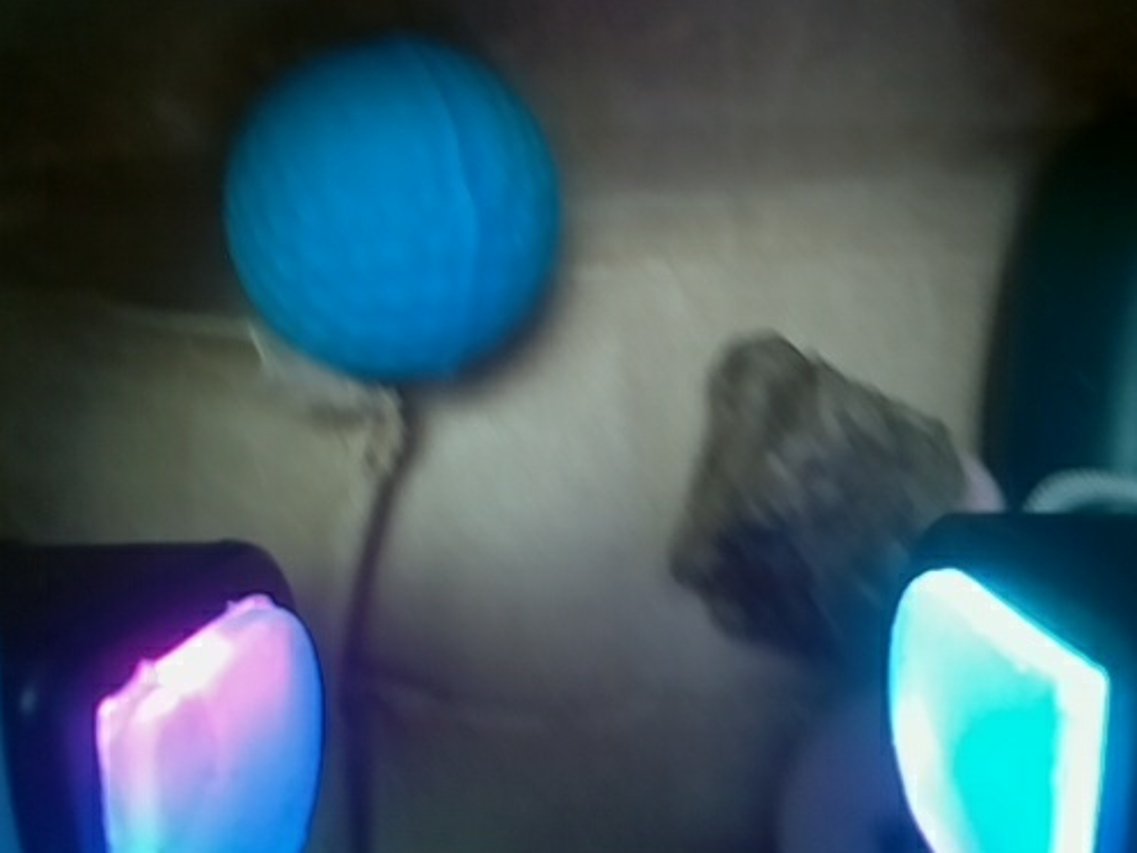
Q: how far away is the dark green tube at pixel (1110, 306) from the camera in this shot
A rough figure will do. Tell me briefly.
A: 94 mm from the camera.
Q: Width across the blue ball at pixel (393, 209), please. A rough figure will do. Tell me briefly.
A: The blue ball at pixel (393, 209): about 41 mm.
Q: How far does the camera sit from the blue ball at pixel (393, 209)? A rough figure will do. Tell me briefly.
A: Roughly 84 mm.
